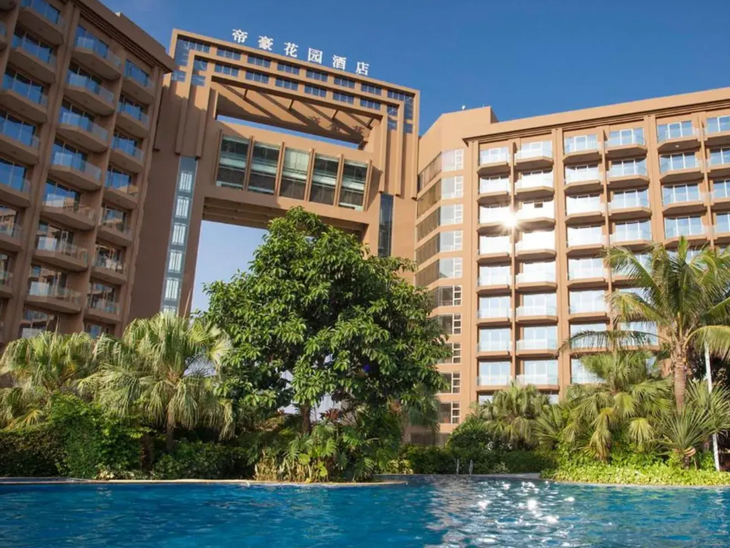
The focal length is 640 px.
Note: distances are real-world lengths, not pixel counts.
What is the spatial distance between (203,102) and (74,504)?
43.6 metres

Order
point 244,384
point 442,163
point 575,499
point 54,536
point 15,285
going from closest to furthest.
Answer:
point 54,536
point 575,499
point 244,384
point 15,285
point 442,163

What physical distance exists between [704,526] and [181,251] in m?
43.1

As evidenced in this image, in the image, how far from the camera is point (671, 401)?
22.1m

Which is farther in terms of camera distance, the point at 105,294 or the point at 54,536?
the point at 105,294

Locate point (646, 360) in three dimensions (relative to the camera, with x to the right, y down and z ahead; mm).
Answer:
(10905, 3359, 24732)

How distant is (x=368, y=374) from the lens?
20.2 metres

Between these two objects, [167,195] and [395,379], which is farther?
[167,195]

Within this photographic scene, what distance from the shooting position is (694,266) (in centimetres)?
2217

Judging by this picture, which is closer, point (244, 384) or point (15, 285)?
point (244, 384)

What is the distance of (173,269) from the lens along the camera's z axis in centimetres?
4828

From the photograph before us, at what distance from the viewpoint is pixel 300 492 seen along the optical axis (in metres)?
16.6

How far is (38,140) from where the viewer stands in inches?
1548

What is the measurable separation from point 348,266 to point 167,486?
8.19 m

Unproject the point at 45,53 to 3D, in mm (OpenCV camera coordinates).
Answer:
(-20001, -13776, 40898)

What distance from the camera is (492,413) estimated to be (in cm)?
3590

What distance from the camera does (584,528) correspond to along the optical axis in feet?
33.5

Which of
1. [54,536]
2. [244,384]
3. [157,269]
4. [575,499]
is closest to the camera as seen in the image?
[54,536]

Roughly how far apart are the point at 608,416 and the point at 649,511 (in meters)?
9.38

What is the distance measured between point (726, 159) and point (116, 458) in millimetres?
48113

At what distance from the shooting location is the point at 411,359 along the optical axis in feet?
66.1

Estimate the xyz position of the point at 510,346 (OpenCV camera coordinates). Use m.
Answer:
(11.23, 5.65, 49.48)

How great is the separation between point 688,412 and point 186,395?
1597 centimetres
